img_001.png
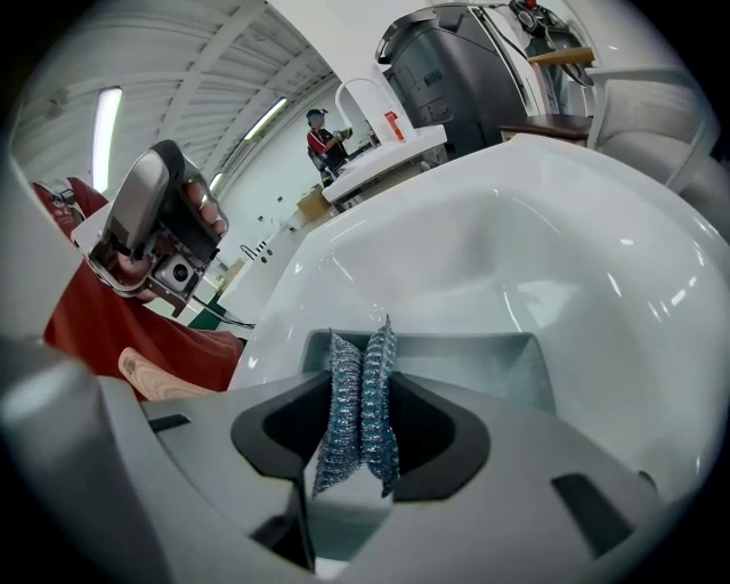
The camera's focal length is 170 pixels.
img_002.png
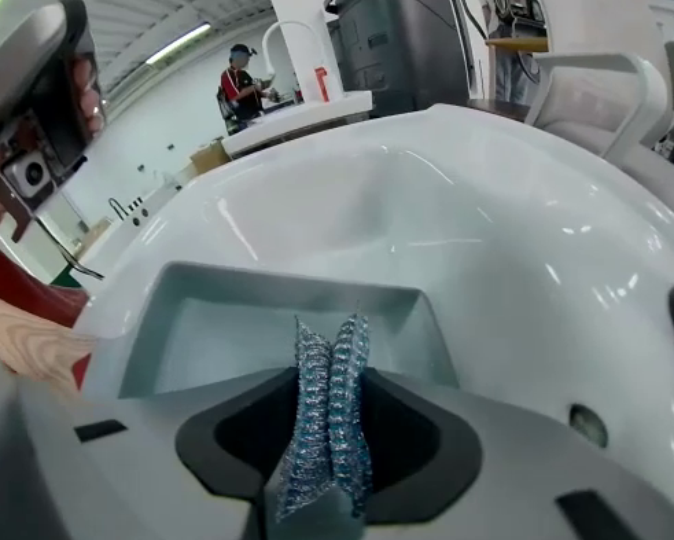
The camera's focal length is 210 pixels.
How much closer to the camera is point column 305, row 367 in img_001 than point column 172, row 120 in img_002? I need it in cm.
297.7 cm
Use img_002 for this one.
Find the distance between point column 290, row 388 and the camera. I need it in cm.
8.3 cm
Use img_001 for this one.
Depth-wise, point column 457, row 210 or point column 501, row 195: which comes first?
point column 501, row 195
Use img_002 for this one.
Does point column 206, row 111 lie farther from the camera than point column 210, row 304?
yes
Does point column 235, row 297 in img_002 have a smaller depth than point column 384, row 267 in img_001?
yes
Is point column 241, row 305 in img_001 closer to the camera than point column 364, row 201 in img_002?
no
